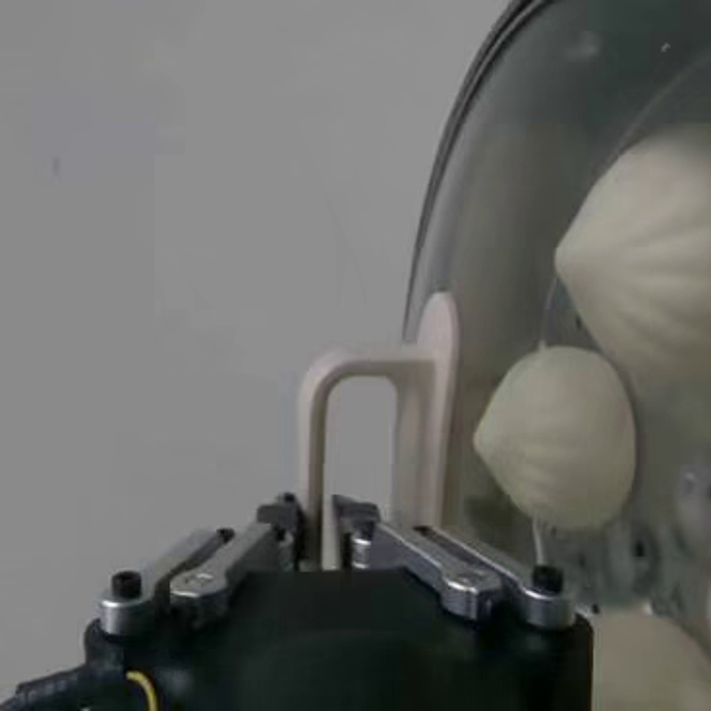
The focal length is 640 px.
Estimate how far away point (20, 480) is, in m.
0.52
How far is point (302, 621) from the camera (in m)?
0.15
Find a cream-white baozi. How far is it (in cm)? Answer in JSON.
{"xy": [555, 433], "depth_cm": 24.8}
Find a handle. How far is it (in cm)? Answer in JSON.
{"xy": [418, 364], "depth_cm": 22.8}
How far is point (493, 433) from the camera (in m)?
0.27
